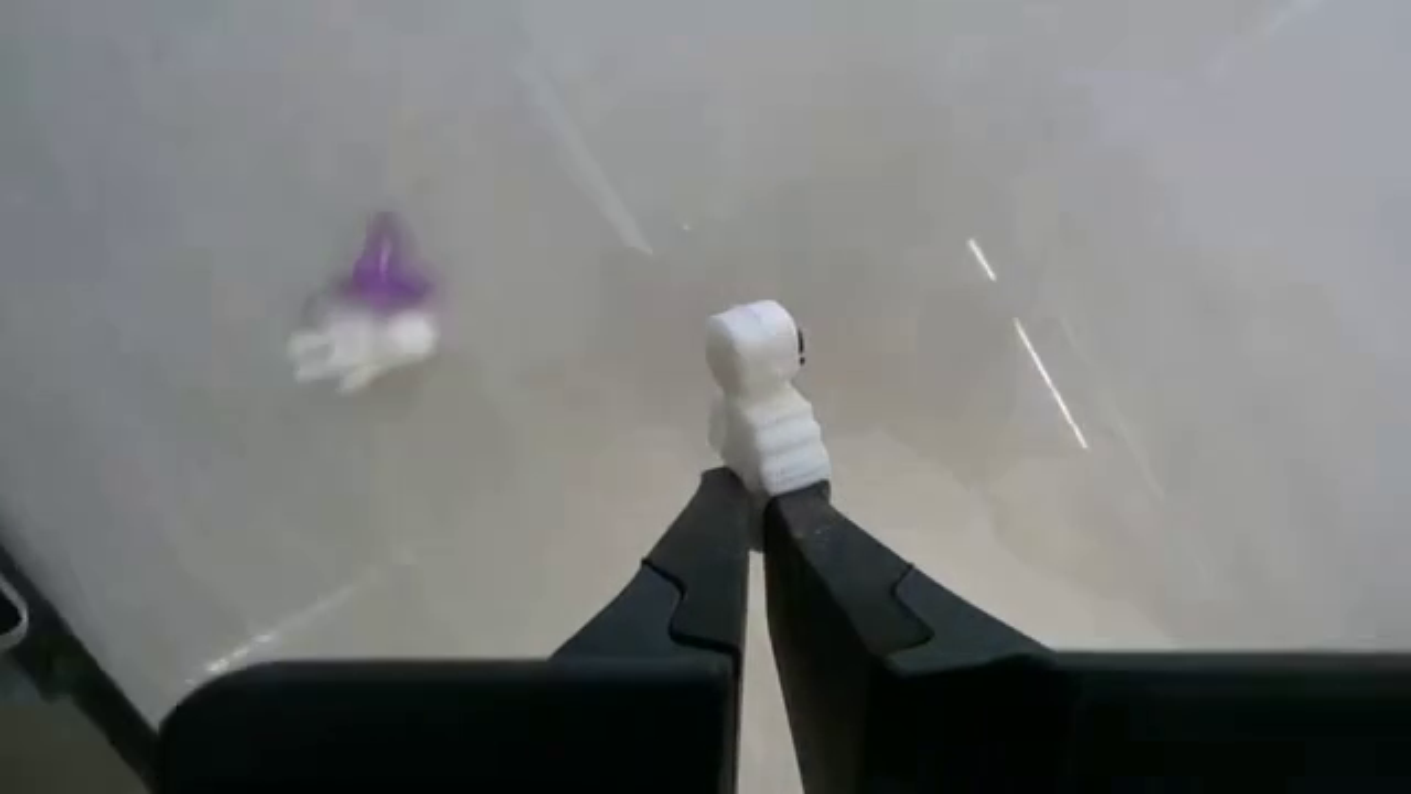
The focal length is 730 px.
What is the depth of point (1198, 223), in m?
0.155
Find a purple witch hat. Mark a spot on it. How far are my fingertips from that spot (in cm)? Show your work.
Where the fingertips would meet: at (769, 518), depth ≈ 10.9 cm
Purple witch hat: at (384, 285), depth ≈ 17.6 cm
Ahead = object depth − fingertip depth = 17.6 − 10.9 = 6.7 cm
Right of the fingertips ≈ -8.7 cm
Down from the fingertips ≈ -4.5 cm
Distance = √(ahead² + right² + down²) = √(6.7² + (-8.7)² + (-4.5)²) = 11.9 cm
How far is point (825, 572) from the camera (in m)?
0.076
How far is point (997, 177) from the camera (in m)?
0.158
